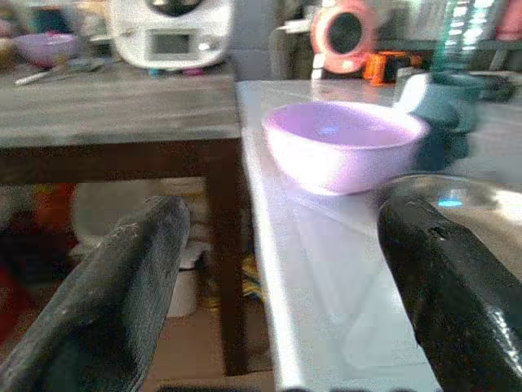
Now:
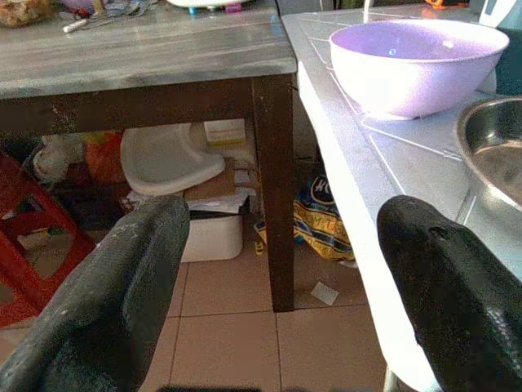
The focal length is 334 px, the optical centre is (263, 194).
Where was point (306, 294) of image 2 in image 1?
[258, 356]
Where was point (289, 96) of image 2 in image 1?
[237, 159]
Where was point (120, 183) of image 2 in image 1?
[68, 234]
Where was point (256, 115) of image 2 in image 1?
[205, 175]
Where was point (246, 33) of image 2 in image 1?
[201, 97]
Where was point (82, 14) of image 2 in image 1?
[42, 67]
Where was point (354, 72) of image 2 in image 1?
[282, 148]
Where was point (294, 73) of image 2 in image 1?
[240, 138]
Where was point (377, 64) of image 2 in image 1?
[300, 144]
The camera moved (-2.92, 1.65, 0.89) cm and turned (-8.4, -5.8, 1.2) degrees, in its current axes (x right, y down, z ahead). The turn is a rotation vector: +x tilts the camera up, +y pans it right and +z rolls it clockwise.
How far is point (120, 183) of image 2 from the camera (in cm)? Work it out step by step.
Same point in image 1: (68, 234)
Lens distortion: small
Without the rotation = (68, 234) rotated by (8.4, 5.8, -1.2) degrees = (112, 188)
Disparity in x = 112 - 120 = -8 px, too small to triangulate
Depth ≈ 114.2 cm
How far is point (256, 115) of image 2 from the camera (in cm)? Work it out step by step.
Same point in image 1: (205, 175)
Lens distortion: small
Without the rotation = (205, 175) rotated by (8.4, 5.8, -1.2) degrees = (238, 127)
Disparity in x = 238 - 256 = -18 px
Pixels from centre = 238 - 263 = -25 px
Depth = (focal length × move right - pixels from centre × move ahead) / disparity = (334 × (-2.92) - (-25) × 0.89) / (-18) = (-975.28 - (-22.25)) / (-18) = -953.03 / (-18) = 52.9 cm
